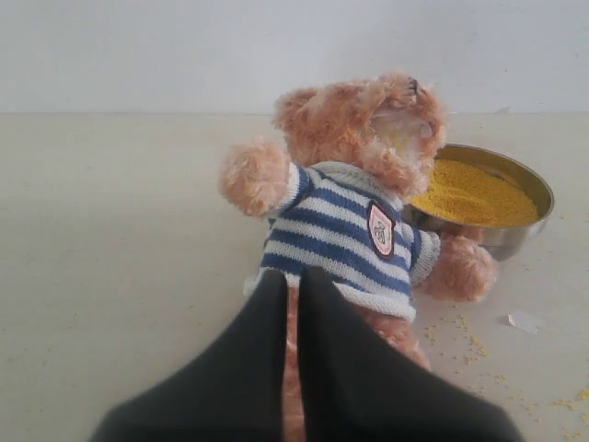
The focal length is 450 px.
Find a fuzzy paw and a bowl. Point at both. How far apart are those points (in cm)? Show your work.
Fuzzy paw: pixel (463, 275), depth ≈ 32.5 cm
Bowl: pixel (503, 241), depth ≈ 35.3 cm
Offset across the image ≈ 4.7 cm
Depth offset = 35.3 - 32.5 = 2.8 cm
Distance = √(offset across the image² + depth offset²) = √(4.7² + 2.8²) = 5.5 cm
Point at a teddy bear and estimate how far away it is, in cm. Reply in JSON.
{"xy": [364, 137], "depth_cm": 32.1}
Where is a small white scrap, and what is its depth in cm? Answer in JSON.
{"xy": [525, 321], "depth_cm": 35.8}
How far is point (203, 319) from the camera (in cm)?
35.4
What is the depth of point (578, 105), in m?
0.700
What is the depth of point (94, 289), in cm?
38.0
